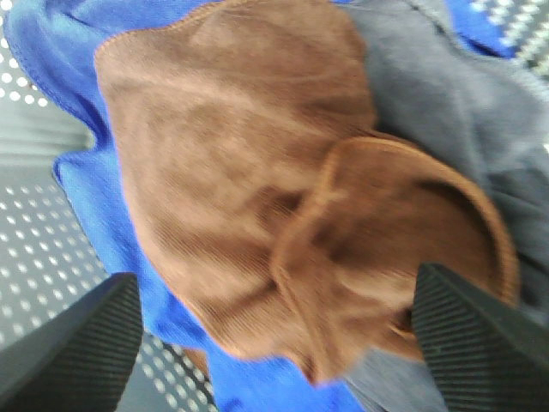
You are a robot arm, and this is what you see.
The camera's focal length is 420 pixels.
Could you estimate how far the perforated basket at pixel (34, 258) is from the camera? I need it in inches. The depth is 9.5 inches.
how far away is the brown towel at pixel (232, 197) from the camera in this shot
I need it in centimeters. It's roughly 20.3 centimeters from the lens.
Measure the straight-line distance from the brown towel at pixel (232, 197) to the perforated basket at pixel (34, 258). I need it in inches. About 5.0 inches, straight-line.
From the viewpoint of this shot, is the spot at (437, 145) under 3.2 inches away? No.
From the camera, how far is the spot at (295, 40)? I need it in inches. That's 7.1 inches.
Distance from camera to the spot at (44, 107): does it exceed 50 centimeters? No.
